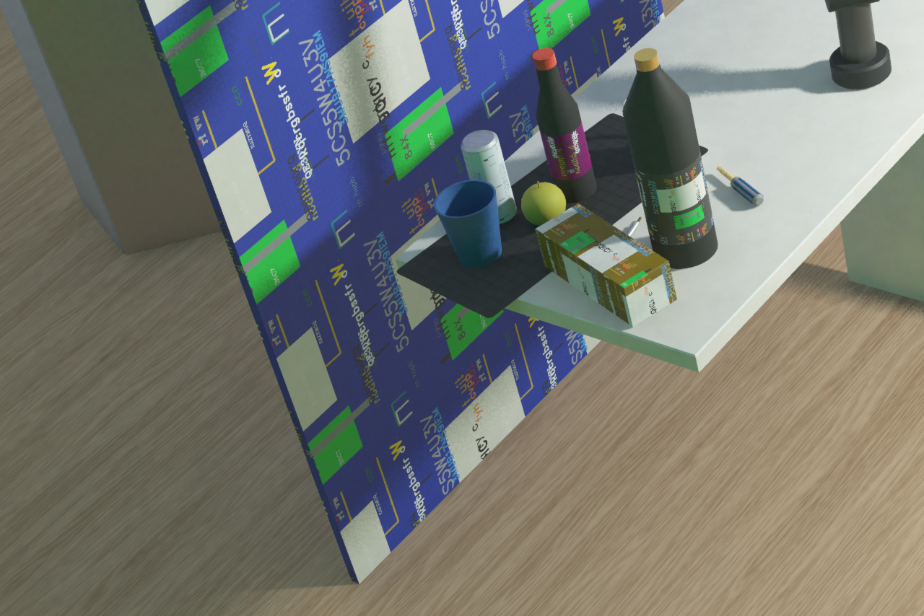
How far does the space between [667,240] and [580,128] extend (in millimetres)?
240

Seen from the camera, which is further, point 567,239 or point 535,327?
point 535,327

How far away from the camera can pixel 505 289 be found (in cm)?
286.7

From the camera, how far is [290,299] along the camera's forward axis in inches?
132.50

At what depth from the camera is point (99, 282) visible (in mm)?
4616

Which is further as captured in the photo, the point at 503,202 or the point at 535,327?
the point at 535,327

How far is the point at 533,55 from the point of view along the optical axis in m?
2.879

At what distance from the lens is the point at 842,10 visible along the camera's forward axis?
9.813ft

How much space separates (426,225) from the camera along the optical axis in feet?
11.732

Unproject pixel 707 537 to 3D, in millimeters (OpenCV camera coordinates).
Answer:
(416, 390, 3580)

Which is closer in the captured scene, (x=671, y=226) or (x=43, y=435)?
(x=671, y=226)

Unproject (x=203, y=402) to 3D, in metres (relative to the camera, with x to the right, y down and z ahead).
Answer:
(-0.513, 0.187, 4.195)

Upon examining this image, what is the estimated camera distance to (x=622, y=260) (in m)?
2.749

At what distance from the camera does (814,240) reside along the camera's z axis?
2821 millimetres

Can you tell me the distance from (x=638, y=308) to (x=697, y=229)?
142 mm

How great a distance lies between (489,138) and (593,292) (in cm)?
28.6

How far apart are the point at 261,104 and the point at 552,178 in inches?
19.72

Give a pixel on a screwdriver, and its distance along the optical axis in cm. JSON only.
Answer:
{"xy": [743, 188], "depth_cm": 289.5}

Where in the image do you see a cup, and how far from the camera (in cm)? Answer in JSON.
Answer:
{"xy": [471, 221], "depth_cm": 286.0}
